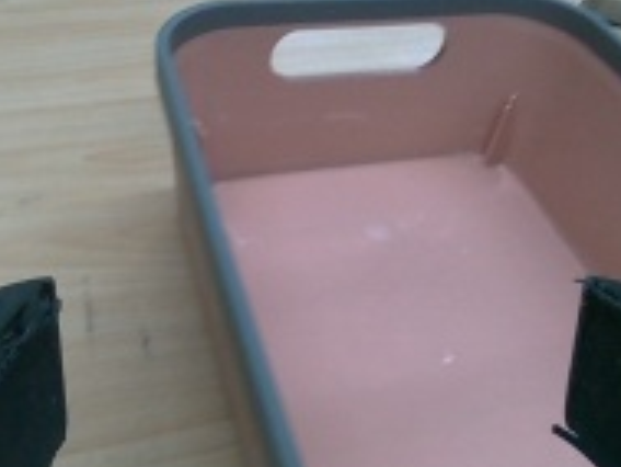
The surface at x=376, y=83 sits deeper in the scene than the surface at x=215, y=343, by 2.7 in.
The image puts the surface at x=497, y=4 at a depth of 13.2 in.
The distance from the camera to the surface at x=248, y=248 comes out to 12.5 in.
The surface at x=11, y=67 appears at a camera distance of 15.7 in.
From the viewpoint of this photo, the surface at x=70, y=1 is 18.1 in away.
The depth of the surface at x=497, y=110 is 14.5 in.
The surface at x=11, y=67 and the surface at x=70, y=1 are 3.3 in apart.
